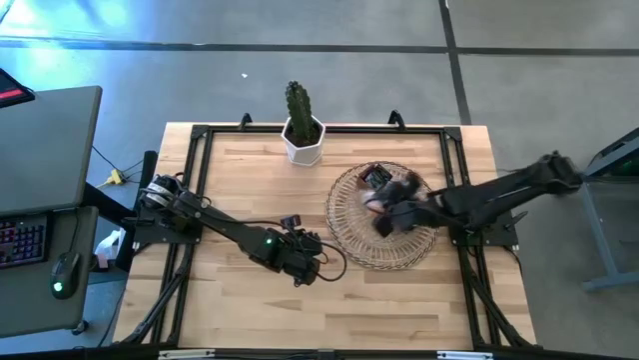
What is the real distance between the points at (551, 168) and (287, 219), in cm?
63.4
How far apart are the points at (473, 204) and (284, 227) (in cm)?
46.5
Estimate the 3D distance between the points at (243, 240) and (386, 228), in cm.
36.2
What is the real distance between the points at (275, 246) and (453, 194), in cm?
41.5
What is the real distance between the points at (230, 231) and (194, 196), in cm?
10.2
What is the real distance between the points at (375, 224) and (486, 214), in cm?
33.0
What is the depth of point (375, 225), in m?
0.797
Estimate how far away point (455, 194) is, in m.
0.713
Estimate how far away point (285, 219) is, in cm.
84.9
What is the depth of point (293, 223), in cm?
83.8
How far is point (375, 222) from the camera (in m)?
0.803
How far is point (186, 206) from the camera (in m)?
0.637
